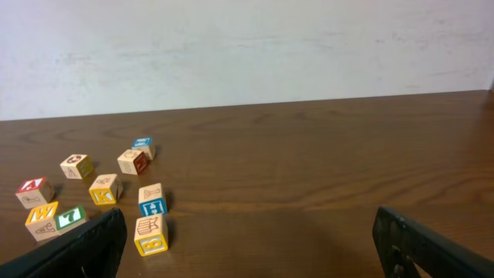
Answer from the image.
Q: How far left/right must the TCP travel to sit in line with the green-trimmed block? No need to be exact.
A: left by 203 mm
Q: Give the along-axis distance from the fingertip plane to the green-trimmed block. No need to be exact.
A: 153 mm
